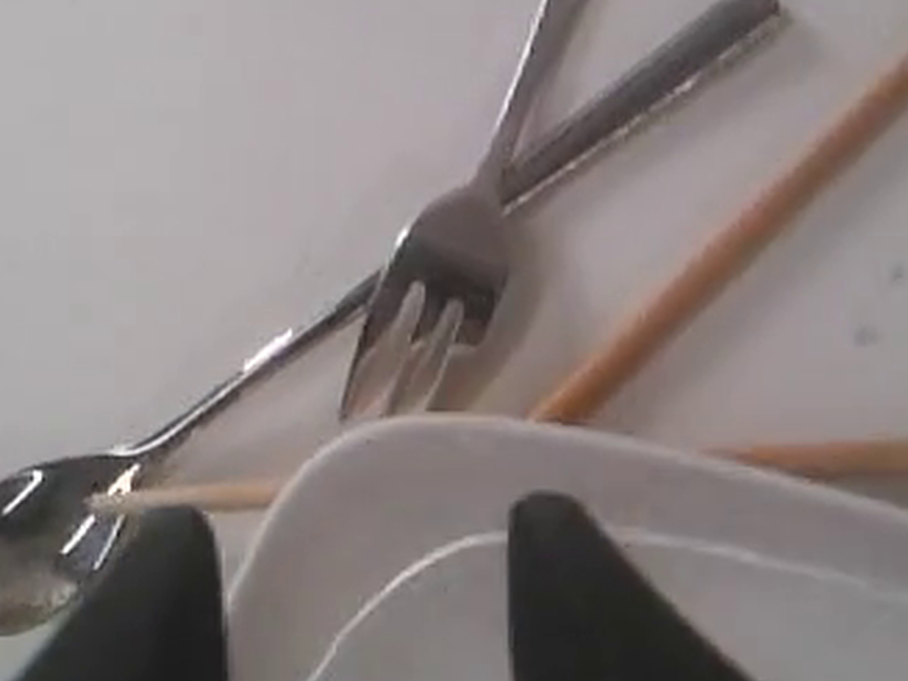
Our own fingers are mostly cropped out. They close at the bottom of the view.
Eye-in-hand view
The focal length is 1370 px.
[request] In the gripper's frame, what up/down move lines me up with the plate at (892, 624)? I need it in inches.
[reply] 3.0 inches down.
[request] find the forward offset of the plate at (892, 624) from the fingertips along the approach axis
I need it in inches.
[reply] 4.8 inches.
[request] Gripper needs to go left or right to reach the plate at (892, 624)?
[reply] Right.
